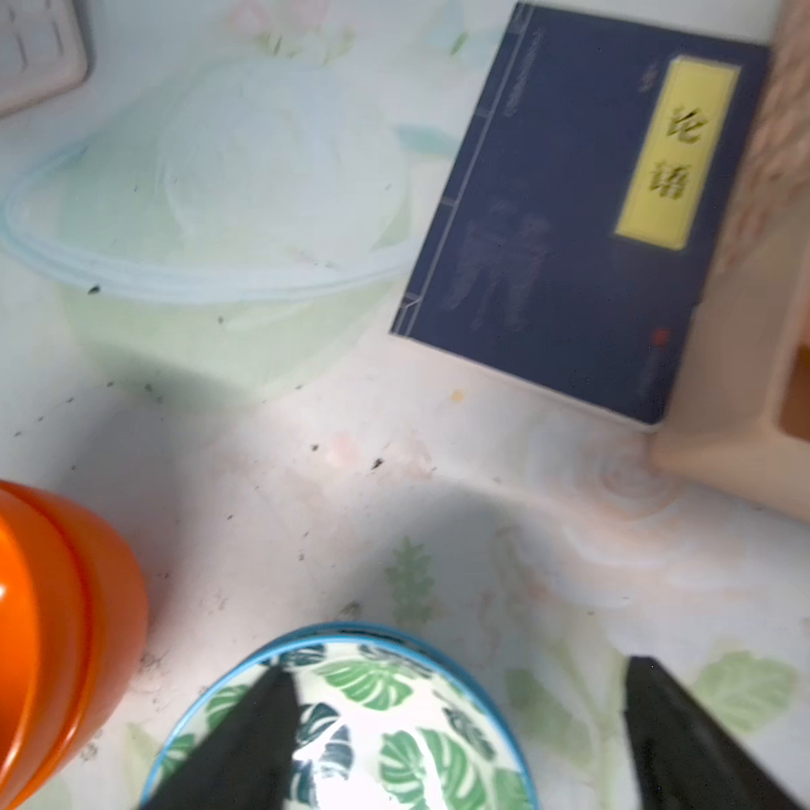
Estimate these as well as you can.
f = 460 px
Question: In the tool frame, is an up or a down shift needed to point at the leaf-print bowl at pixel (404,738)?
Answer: Down.

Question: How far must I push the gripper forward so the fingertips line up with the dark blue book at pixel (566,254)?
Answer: 17.3 cm.

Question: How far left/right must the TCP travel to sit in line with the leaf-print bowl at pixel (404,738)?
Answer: Left 1.9 cm.

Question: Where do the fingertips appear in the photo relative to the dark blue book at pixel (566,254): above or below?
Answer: Below.

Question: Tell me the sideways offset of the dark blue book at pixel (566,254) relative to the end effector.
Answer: Right 5.6 cm.

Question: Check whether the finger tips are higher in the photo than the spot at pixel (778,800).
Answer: Yes.

